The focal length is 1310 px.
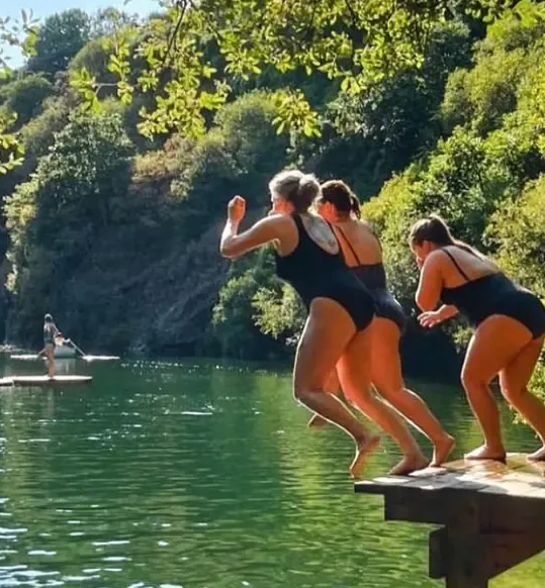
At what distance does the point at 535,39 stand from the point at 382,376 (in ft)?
175

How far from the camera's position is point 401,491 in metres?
8.87

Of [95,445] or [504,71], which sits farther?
[504,71]

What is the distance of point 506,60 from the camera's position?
60448 mm

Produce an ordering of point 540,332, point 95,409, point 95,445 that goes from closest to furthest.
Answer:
point 540,332 → point 95,445 → point 95,409

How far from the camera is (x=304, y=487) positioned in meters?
22.5

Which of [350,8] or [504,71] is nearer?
[350,8]

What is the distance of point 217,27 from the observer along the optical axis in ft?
27.5

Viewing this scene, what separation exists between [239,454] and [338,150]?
1984 inches

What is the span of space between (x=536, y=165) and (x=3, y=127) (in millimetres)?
42947

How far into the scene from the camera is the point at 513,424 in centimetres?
3441

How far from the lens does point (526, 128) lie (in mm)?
49215

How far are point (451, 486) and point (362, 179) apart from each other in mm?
65909

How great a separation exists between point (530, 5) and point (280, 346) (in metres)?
66.5

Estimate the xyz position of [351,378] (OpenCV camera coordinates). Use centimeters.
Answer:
(59, 63, 973)

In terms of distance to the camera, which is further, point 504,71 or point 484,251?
point 504,71

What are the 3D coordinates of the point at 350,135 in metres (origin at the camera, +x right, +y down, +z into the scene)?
(4.46, -9.05, 74.47)

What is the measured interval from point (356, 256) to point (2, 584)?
706 cm

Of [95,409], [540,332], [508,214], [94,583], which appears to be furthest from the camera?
[508,214]

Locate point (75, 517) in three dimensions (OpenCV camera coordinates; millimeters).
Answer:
(-2875, 3265, 19280)

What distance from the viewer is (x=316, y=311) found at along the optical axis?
923 centimetres

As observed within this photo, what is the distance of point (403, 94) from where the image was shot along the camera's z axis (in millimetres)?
71533

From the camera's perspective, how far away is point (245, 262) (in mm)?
78784
